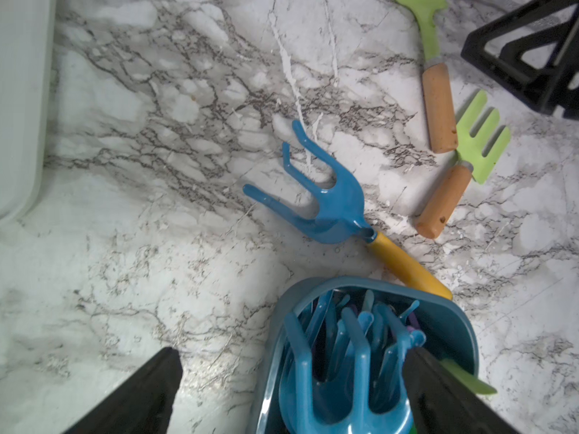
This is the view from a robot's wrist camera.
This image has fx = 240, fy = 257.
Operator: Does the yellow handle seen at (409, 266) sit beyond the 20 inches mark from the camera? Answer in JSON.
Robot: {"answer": false}
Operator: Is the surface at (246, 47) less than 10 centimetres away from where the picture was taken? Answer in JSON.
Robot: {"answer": false}
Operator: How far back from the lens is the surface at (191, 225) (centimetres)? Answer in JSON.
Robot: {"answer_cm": 18.8}
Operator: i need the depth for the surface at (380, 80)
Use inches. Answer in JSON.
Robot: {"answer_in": 9.5}
